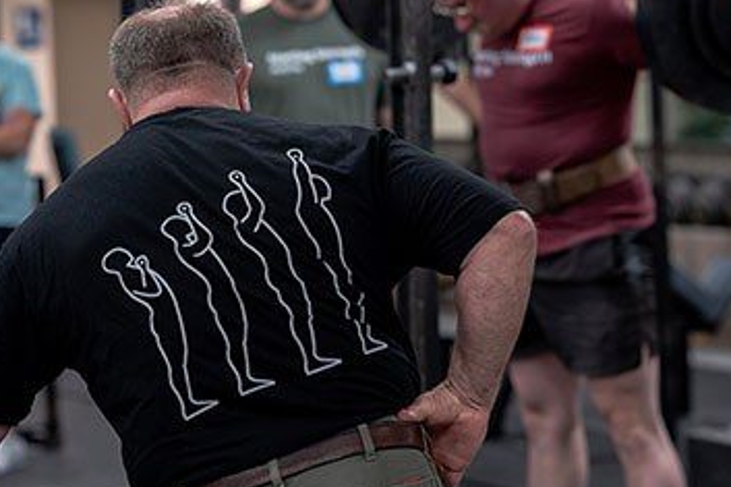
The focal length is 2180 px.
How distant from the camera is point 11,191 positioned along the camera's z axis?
255 inches

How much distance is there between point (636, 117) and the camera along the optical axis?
29.3ft

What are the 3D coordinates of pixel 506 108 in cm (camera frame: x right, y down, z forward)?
(30, -29, 464)

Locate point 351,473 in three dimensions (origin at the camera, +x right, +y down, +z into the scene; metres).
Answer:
(-0.02, 0.27, 2.59)

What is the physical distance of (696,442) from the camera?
233 inches

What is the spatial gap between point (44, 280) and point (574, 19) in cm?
215

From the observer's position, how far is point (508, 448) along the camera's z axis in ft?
22.6

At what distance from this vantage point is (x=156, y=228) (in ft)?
8.42

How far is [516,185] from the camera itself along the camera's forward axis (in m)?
4.62

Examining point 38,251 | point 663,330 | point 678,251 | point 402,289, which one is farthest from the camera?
point 678,251

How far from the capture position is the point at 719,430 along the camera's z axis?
5.98 metres

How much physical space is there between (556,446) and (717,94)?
93 cm

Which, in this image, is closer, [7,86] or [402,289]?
[402,289]

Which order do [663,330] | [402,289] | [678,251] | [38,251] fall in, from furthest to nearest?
[678,251], [663,330], [402,289], [38,251]

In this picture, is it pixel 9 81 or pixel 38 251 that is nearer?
pixel 38 251

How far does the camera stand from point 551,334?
4.54 meters

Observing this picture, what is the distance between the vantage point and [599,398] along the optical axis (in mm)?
4533

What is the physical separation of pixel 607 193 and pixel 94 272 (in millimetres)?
2185

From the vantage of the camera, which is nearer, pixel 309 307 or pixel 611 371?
pixel 309 307

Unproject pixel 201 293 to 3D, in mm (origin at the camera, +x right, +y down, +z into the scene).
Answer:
(-191, 58, 2556)

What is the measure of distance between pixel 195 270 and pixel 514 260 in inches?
15.7

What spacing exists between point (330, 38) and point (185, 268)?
107 inches

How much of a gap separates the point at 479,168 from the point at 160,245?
4118mm
